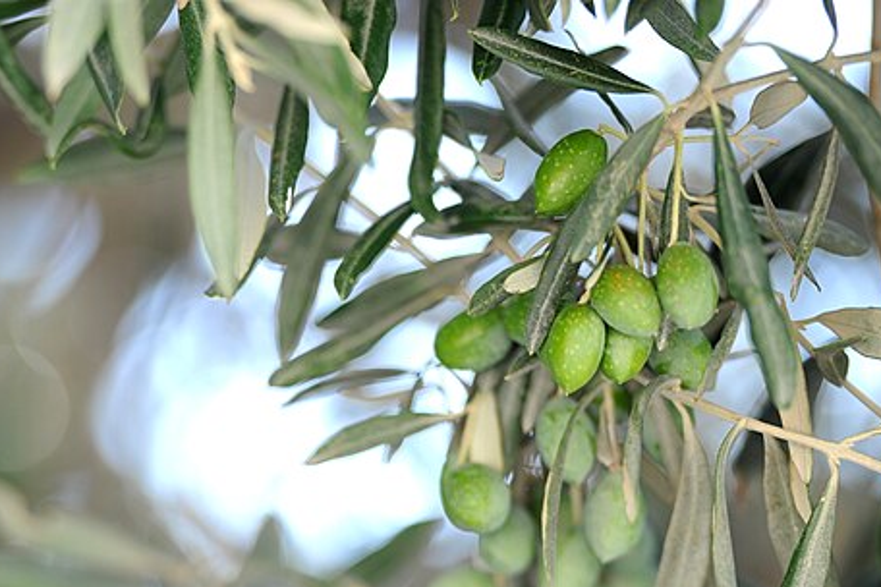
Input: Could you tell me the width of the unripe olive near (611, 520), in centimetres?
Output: 1.2 cm.
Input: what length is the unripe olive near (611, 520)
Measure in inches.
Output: 0.7 in.
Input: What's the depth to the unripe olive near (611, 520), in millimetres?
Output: 485 mm.
